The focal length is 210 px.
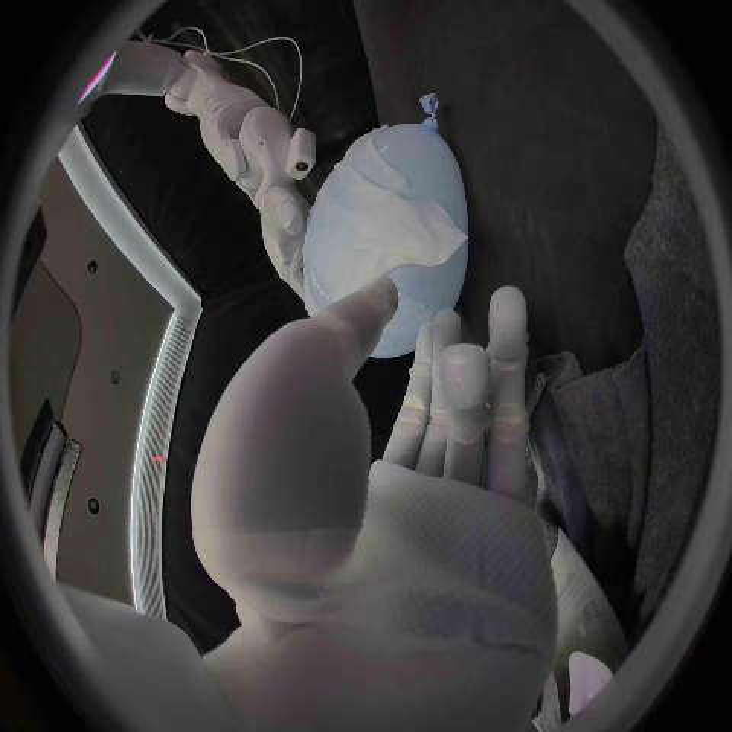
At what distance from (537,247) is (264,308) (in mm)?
1279

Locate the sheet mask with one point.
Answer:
(359, 206)

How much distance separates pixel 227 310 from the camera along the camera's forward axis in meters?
1.237

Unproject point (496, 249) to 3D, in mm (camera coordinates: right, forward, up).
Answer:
(101, 135, 75)

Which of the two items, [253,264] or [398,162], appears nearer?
[398,162]

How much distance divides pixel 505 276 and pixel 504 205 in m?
0.043

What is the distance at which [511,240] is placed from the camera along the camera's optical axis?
11.4cm

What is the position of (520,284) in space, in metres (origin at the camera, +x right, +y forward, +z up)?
(0.106, 0.117, 0.047)

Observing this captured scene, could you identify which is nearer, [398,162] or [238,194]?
[398,162]

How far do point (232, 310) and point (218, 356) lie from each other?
10.90 inches

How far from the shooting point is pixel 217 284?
51.47 inches

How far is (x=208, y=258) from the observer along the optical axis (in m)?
1.121

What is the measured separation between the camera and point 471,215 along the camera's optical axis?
0.513 feet

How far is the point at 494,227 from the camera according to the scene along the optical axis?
0.129m

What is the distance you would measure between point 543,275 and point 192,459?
1.364 metres

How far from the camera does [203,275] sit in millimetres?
1222

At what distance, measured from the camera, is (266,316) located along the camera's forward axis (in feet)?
3.640

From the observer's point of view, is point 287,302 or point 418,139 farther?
point 287,302
